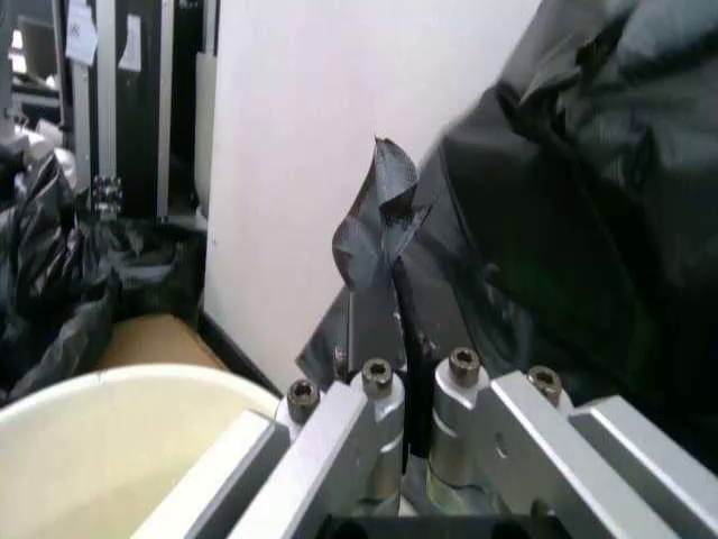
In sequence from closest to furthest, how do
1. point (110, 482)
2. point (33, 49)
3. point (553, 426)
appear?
point (553, 426) → point (110, 482) → point (33, 49)

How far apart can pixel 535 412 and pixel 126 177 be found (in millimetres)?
1224

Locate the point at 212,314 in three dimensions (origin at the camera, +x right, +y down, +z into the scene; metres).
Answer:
(-0.332, 0.073, 0.852)

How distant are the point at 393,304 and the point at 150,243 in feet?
2.912

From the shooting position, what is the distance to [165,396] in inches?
12.69

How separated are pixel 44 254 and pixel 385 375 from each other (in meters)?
0.848

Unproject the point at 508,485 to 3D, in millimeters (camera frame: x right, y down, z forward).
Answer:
(32, 33, 75)

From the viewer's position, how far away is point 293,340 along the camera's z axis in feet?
2.165

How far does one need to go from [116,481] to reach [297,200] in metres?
0.402

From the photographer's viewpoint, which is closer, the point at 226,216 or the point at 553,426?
the point at 553,426

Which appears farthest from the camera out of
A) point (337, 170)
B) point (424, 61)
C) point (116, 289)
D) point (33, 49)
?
point (33, 49)

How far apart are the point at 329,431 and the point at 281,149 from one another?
0.612 meters

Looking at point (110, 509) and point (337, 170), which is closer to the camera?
point (110, 509)

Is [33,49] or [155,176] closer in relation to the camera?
[155,176]

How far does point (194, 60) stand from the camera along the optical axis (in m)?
1.302

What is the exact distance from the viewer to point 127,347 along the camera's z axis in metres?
0.683

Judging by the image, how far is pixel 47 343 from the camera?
64.1 centimetres

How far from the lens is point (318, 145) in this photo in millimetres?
582

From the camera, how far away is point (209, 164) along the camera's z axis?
1.122 meters

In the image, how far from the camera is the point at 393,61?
1.566ft

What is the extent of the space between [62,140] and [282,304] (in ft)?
4.778

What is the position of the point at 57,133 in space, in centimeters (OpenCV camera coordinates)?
(-129.9, -45.9, 158.1)

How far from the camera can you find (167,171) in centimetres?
112.6
